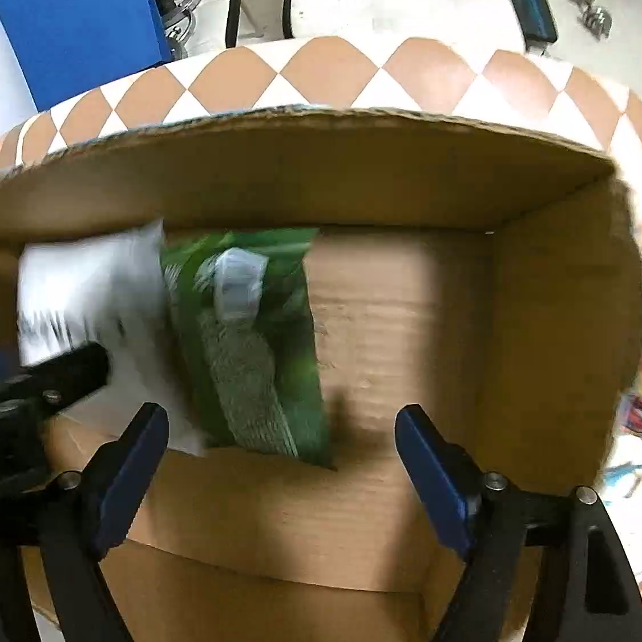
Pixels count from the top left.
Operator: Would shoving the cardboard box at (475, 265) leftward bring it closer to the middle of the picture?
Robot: yes
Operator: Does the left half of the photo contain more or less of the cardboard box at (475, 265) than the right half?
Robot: less
